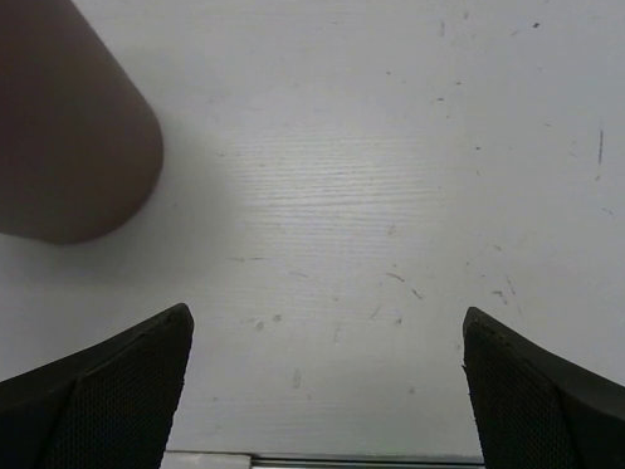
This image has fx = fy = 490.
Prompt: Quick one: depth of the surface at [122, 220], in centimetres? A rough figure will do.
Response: ~42 centimetres

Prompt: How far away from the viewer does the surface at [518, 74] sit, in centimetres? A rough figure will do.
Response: ~43 centimetres

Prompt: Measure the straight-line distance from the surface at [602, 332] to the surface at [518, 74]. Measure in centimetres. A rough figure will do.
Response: ~23 centimetres

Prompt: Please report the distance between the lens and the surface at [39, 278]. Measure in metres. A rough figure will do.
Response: ~0.43 metres

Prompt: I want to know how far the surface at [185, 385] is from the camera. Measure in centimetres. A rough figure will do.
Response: ~40 centimetres

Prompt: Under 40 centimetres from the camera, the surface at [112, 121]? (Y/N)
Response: Y

